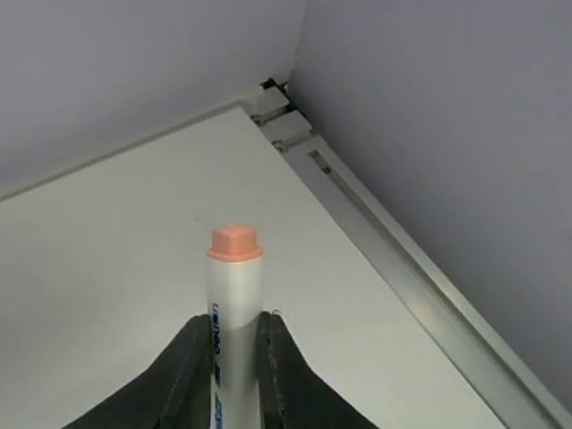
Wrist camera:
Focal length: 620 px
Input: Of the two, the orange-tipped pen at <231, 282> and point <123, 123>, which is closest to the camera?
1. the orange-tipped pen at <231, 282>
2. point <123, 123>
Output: 1. the orange-tipped pen at <231, 282>
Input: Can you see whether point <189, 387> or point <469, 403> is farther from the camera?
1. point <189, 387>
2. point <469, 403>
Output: 2. point <469, 403>
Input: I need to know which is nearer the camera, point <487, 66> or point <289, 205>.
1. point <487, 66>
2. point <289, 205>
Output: 1. point <487, 66>
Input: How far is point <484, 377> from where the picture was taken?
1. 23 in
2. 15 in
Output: 2. 15 in
